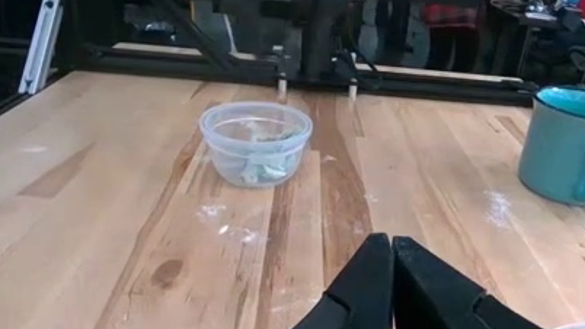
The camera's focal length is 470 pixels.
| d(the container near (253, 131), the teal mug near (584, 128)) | 12.9 inches |
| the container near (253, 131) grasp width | 3.5 inches |
